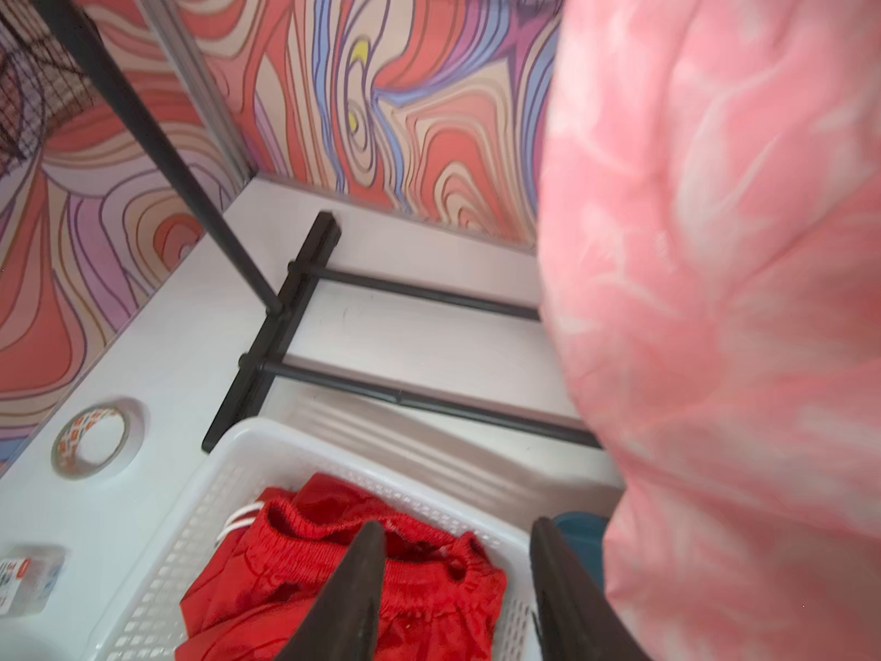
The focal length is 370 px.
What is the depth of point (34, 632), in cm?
39.5
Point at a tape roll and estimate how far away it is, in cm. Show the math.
Position in the image: (93, 423)
Edges: (91, 407), (103, 478)
Apparent size = sqrt((103 - 91)^2 + (478 - 407)^2) = 72 px
Physical size: about 9.6 cm
Distance = focal length * physical size / apparent size = 370 * 9.6 / 72 = 49.3 cm
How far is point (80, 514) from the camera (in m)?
0.45
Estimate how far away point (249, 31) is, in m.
0.55
